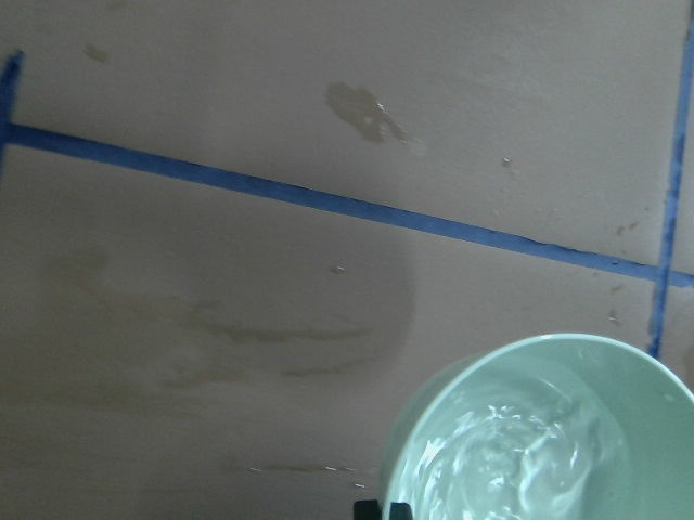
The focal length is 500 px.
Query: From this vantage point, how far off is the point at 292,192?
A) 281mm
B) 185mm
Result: A) 281mm
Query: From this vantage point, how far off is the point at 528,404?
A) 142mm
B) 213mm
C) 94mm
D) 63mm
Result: B) 213mm
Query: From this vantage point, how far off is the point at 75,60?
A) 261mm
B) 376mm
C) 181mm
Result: A) 261mm
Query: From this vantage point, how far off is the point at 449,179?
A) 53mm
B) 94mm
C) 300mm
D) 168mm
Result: C) 300mm
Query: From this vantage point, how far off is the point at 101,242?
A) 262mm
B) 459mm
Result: A) 262mm
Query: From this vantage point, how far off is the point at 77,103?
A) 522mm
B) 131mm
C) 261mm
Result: C) 261mm
